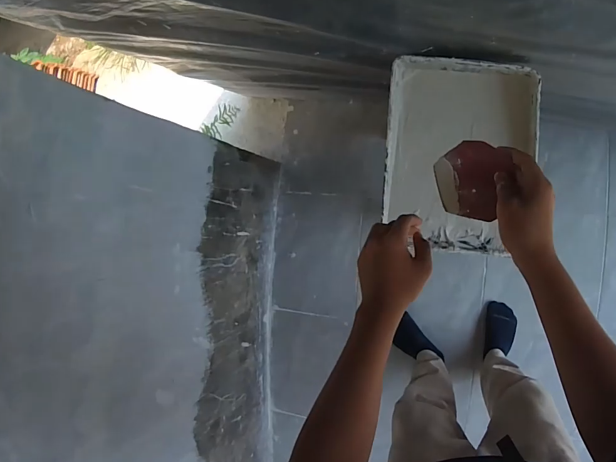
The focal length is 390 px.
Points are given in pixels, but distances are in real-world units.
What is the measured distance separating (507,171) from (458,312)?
2.655ft

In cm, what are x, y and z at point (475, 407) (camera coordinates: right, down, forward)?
(51.5, 58.7, 107.1)

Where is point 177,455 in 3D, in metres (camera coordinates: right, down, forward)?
(-0.351, 0.545, 0.803)

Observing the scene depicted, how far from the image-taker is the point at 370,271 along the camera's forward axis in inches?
17.26

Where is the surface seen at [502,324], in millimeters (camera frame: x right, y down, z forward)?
(571, 290, 1025)

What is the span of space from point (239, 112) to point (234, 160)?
420mm

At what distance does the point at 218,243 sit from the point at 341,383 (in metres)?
0.689

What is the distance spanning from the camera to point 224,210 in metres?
1.006

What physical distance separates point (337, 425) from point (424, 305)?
2.824ft

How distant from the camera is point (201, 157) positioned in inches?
34.84

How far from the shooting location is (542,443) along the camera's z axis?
461mm

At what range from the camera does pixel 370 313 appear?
0.411 m

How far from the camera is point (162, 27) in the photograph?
59.5 centimetres

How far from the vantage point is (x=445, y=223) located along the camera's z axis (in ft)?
2.194

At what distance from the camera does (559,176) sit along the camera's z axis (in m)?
0.992

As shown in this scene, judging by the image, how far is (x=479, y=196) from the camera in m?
0.410
